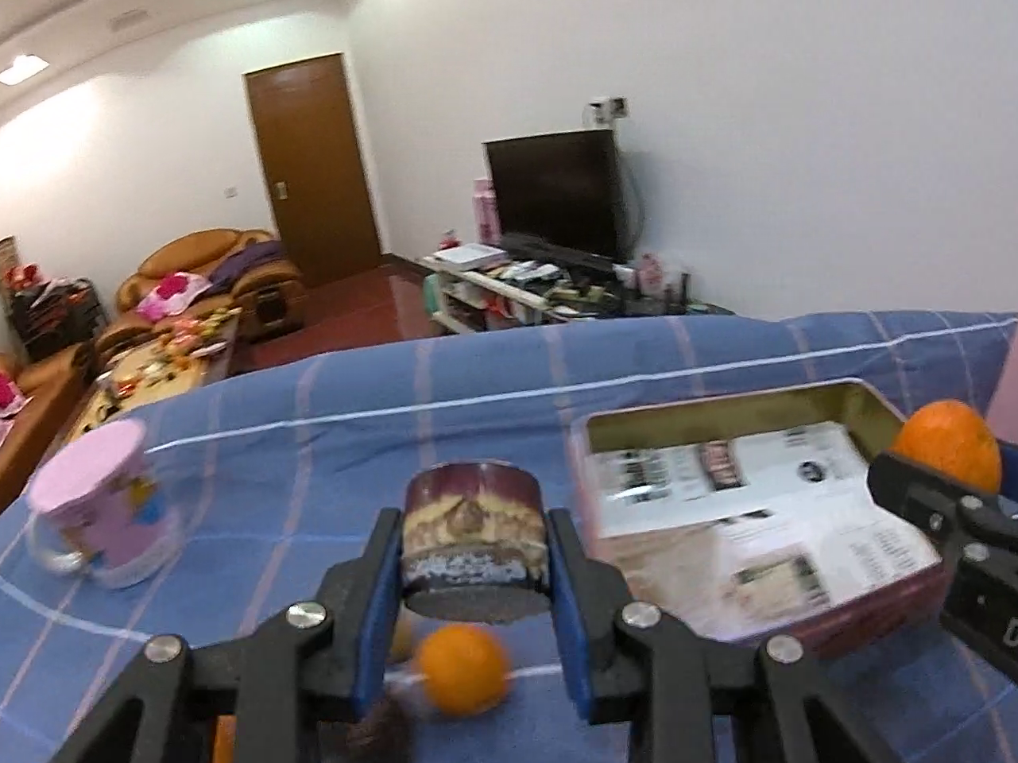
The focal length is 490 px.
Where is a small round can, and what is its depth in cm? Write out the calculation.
Location: (476, 544)
Edge pixels: (403, 542), (546, 542)
Apparent size = 546 - 403 = 143 px
Actual size ≈ 3.0 cm
Distance from the camera = focal length * actual size / apparent size = 490 * 3.0 / 143 = 10.3 cm
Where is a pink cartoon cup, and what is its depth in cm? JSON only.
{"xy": [96, 490], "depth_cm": 22.4}
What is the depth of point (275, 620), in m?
0.073
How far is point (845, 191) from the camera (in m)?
0.829
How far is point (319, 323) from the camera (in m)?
3.240
